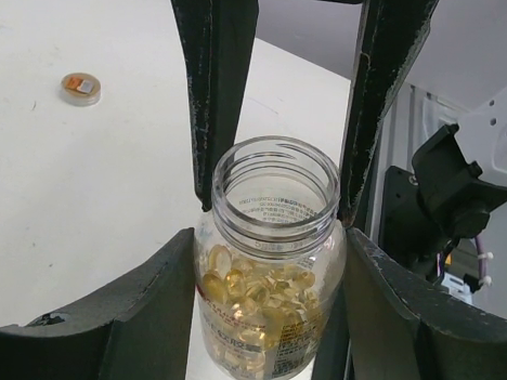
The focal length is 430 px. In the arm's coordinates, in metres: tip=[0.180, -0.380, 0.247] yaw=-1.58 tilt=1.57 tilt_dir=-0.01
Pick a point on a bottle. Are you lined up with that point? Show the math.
Bottle: at (270, 241)
Spot straight below the gripper: (271, 238)
Error right in the picture: about -0.009 m
Error up in the picture: about -0.019 m
Picture right, in the arm's axes = (cos(yaw), sin(yaw)) = (cos(-1.58), sin(-1.58)) = (-0.009, -1.000)
Picture up, in the arm's axes = (-sin(yaw), cos(yaw)) = (1.000, -0.009)
Move = error right * picture right + error up * picture up = -0.009 * (-0.009, -1.000) + (-0.019) * (1.000, -0.009) = (-0.019, 0.009) m
New position = tip + move = (0.180, -0.380) + (-0.019, 0.009) = (0.161, -0.371) m
Distance to move = sqrt((-0.019)^2 + 0.009^2) = 0.021 m
Lined up (within 0.02 m)? 0.021 >= 0.02, so no
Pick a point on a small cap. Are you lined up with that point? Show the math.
Small cap: at (80, 86)
Spot straight below the gripper: (271, 238)
Error right in the picture: about -0.147 m
Error up in the picture: about 0.288 m
Picture right, in the arm's axes = (cos(yaw), sin(yaw)) = (cos(-1.58), sin(-1.58)) = (-0.009, -1.000)
Picture up, in the arm's axes = (-sin(yaw), cos(yaw)) = (1.000, -0.009)
Move = error right * picture right + error up * picture up = -0.147 * (-0.009, -1.000) + 0.288 * (1.000, -0.009) = (0.289, 0.144) m
New position = tip + move = (0.180, -0.380) + (0.289, 0.144) = (0.469, -0.236) m
Distance to move = sqrt(0.289^2 + 0.144^2) = 0.323 m
Lined up (within 0.02 m)? 0.323 >= 0.02, so no
